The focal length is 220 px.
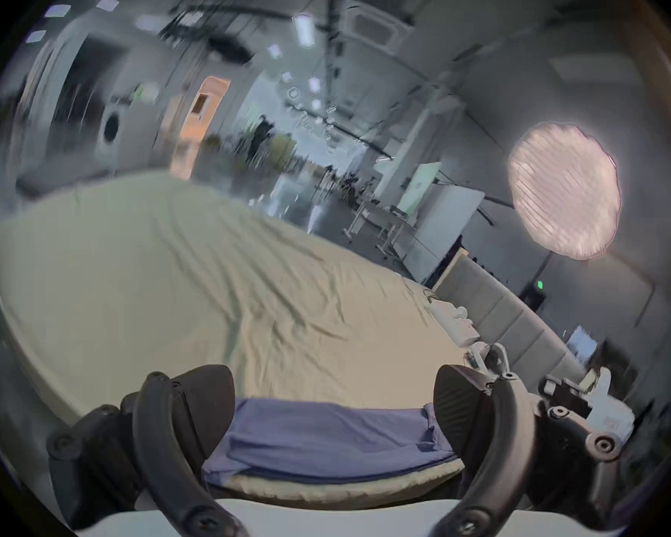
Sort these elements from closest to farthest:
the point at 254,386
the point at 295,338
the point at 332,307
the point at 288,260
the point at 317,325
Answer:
the point at 254,386, the point at 295,338, the point at 317,325, the point at 332,307, the point at 288,260

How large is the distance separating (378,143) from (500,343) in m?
7.410

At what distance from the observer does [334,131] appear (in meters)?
6.171

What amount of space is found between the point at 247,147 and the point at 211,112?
74.77 inches

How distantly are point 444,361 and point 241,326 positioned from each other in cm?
70.7

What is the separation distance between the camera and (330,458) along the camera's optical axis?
24.6 centimetres

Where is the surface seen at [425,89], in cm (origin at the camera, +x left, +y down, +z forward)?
(-266.0, -534.4, 462.7)

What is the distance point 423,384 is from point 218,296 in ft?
1.905

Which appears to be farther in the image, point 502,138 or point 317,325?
point 502,138

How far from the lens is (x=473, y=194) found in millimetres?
2699

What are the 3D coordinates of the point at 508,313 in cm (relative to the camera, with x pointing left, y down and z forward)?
(-88.6, 23.3, 86.2)

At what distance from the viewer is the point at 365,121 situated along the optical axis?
624.0 centimetres

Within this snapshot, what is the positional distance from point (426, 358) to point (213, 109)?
7.886 m

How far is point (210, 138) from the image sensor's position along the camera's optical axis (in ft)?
17.028

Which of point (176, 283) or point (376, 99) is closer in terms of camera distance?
point (176, 283)

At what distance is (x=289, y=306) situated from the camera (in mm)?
535

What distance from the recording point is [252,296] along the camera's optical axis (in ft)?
1.615

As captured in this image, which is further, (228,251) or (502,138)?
(502,138)

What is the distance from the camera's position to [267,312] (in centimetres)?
47.3

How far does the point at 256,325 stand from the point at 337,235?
121.53 inches

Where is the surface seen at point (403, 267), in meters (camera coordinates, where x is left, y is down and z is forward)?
(-1.229, -0.010, 3.804)

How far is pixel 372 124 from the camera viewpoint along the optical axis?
20.622 feet

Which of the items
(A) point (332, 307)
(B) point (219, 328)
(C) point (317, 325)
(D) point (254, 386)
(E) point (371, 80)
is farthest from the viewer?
(E) point (371, 80)
